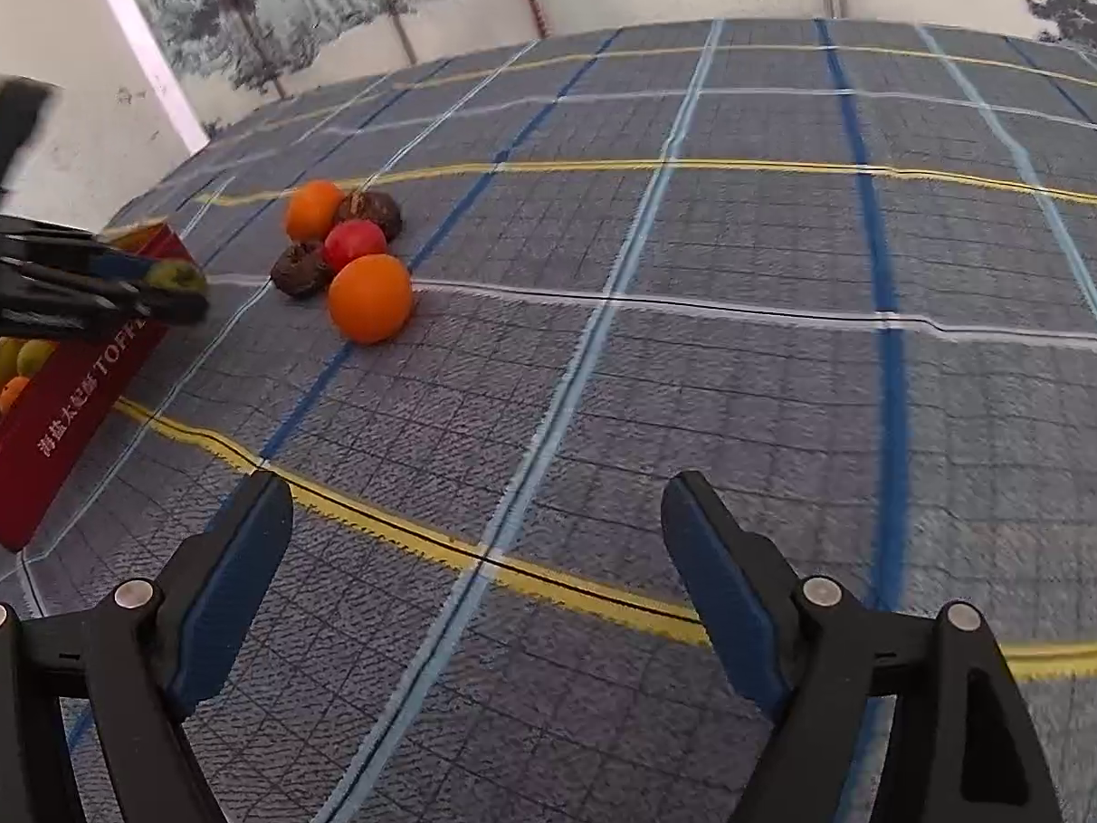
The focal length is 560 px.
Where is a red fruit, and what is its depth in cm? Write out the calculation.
Pixel: (356, 238)
Edge pixels: (322, 253), (381, 230)
Apparent span = √((381 - 322)² + (253 - 230)²) = 63 px
True span ≈ 3.2 cm
Depth = focal length × true span / apparent span = 560 × 3.2 / 63 = 28.4 cm
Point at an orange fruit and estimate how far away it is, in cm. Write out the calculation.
Pixel: (371, 299)
Edge pixels: (361, 256), (379, 341)
Apparent span = √((379 - 361)² + (341 - 256)²) = 87 px
True span ≈ 3.6 cm
Depth = focal length × true span / apparent span = 560 × 3.6 / 87 = 23.2 cm
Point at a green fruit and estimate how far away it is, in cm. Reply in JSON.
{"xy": [34, 352], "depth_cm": 32.2}
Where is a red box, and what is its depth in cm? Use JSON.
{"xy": [34, 446], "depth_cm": 22.4}
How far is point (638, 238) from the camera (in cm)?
22.9
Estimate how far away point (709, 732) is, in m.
0.091
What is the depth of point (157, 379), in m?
0.278
